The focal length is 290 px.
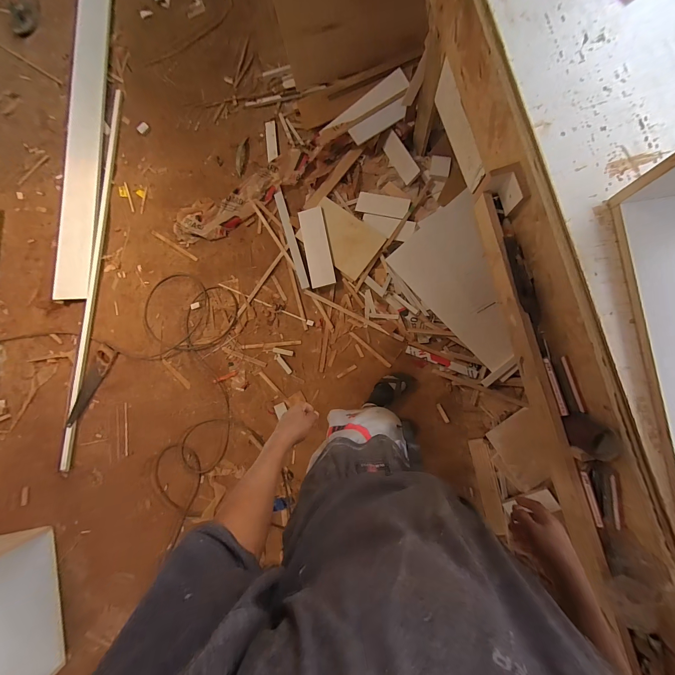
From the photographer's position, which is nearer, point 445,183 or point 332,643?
point 332,643

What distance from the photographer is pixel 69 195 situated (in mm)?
1510

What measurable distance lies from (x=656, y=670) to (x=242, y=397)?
132.4cm

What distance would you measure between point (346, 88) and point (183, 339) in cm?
139.5

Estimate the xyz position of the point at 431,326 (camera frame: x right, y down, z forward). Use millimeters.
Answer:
(383, -46, 1193)

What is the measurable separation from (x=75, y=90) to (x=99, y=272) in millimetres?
1008

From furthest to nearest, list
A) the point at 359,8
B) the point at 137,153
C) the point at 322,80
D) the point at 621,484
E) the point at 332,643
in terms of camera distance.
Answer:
1. the point at 137,153
2. the point at 322,80
3. the point at 359,8
4. the point at 621,484
5. the point at 332,643

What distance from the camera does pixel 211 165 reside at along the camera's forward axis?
1.482 meters

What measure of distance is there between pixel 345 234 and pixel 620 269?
3.250ft

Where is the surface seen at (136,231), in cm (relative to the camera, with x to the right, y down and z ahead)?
(-101.6, -53.6, 148.4)

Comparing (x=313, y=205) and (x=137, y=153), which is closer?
(x=313, y=205)

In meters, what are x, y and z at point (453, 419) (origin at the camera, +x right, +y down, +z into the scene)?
(0.465, 0.330, 1.181)

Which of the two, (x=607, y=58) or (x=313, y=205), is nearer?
(x=607, y=58)

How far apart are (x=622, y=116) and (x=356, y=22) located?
1.218 metres

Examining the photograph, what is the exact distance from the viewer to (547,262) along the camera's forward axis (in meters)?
0.630

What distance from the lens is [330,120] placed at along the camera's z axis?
1352mm

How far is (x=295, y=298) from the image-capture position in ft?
4.334

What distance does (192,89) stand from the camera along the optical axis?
148.9 centimetres

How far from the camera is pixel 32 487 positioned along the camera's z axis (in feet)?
4.305

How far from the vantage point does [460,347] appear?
1.196m

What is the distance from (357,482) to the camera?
376mm

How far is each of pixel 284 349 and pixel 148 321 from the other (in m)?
0.692

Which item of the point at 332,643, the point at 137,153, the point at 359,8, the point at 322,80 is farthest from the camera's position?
the point at 137,153
